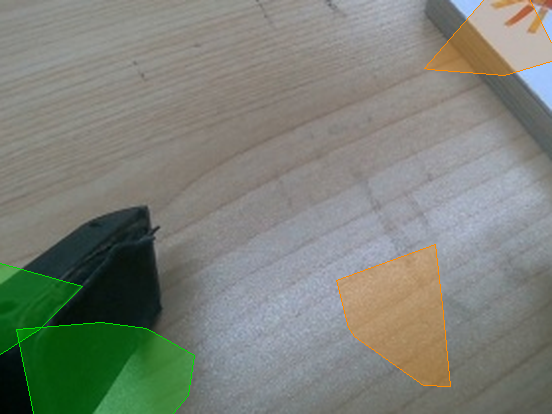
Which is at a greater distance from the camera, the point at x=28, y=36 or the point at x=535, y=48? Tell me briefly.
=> The point at x=28, y=36, by depth.
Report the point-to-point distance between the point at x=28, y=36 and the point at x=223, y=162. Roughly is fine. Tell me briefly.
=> roughly 3 inches
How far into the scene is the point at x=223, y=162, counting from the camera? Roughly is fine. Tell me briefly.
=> Maybe 5 inches.
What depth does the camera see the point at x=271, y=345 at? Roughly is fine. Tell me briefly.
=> Depth: 4 inches.
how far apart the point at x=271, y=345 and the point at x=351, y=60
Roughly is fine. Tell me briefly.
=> I'd say 3 inches.
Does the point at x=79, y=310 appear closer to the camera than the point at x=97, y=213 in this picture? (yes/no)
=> yes
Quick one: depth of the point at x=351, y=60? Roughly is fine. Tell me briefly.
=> The camera is 5 inches from the point at x=351, y=60.
